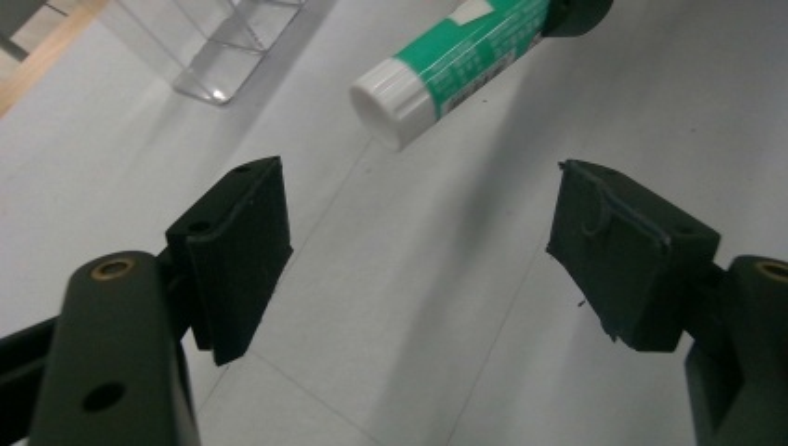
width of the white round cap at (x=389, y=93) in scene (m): 0.022
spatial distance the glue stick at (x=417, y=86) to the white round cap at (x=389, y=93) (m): 0.008
